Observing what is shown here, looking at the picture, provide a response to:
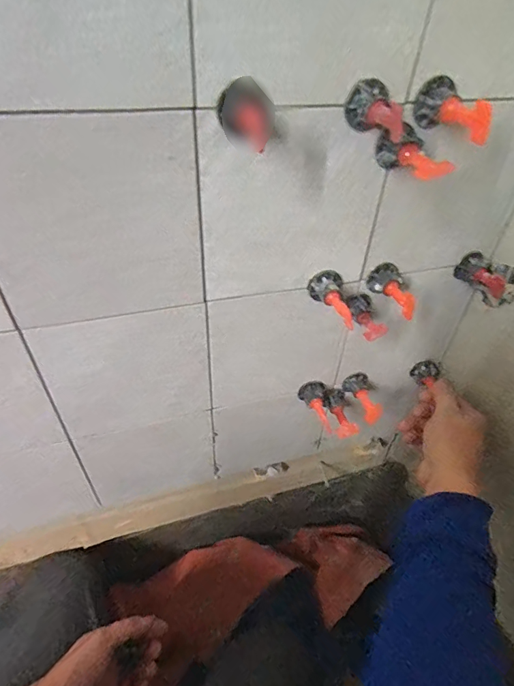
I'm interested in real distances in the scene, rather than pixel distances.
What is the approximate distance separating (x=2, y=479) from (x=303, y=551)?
1.830 ft

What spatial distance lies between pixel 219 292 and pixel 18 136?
175 mm

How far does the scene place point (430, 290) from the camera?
429mm

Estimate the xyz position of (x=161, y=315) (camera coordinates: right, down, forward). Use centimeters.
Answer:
(-8.3, -2.4, 35.1)

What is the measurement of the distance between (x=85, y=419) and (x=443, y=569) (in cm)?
35.4

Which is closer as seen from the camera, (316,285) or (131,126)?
(131,126)

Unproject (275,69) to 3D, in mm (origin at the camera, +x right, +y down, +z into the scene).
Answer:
(11, -171, 252)

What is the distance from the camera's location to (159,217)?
0.30 meters

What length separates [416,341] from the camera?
1.587ft

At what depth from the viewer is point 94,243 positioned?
0.30 meters

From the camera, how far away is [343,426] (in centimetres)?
47.4

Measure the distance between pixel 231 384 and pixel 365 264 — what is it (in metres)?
0.19

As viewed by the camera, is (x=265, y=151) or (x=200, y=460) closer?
(x=265, y=151)

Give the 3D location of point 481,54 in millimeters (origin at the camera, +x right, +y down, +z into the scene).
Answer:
(158, -202, 283)

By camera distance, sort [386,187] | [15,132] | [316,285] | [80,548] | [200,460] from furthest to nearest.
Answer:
[80,548], [200,460], [316,285], [386,187], [15,132]

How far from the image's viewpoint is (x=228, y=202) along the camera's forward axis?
303 millimetres

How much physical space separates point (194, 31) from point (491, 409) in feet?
1.46

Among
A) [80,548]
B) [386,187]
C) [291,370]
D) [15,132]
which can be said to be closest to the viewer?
[15,132]

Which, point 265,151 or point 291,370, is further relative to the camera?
point 291,370

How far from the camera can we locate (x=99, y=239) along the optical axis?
11.62 inches

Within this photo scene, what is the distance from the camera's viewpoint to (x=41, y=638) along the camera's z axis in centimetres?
46.2

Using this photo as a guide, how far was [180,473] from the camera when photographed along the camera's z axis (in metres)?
0.52

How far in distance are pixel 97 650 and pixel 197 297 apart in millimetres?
416
